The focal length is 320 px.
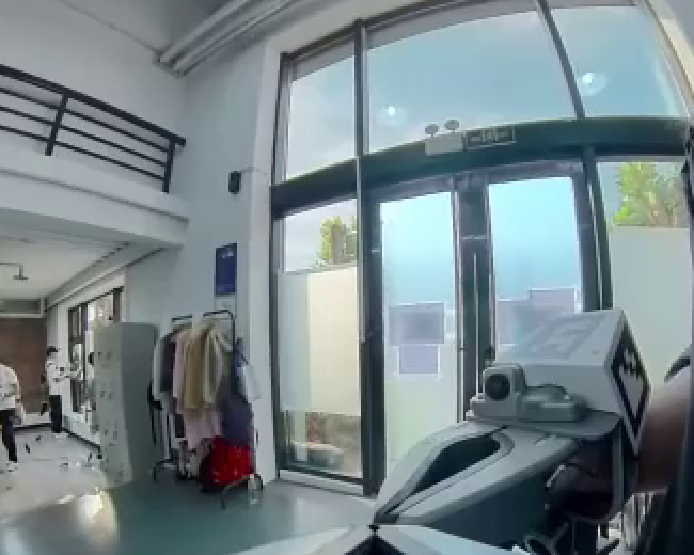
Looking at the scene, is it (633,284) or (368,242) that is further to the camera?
(368,242)

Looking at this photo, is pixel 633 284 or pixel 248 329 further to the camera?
pixel 248 329

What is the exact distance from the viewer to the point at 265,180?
2.590 meters

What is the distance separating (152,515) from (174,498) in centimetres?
24.7

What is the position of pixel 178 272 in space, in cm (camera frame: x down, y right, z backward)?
(-9.7, -146.1, -272.8)

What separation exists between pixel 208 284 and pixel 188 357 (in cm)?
71.8

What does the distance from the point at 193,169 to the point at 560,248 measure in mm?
2892

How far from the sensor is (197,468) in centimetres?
189.8

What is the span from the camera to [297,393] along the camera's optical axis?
2272 mm

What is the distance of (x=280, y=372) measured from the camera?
236.4cm

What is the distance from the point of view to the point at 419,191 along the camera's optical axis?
6.834ft

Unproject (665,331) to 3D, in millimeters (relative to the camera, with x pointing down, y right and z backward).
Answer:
(172, 1674, -1252)

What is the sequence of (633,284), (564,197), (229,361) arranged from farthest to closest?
1. (229,361)
2. (564,197)
3. (633,284)

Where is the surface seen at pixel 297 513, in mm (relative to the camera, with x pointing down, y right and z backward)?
(1396, -329, -1591)

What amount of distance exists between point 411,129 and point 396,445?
6.861 feet

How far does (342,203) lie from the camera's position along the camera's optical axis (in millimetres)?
2381

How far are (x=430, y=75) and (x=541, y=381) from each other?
8.352ft

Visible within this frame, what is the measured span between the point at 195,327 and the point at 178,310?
70.1 cm

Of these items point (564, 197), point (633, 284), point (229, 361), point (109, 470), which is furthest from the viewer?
point (109, 470)

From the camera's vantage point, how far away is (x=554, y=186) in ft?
5.551

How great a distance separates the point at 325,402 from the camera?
7.043 feet

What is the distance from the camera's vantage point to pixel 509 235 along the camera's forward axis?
1763mm

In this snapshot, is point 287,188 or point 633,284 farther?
point 287,188
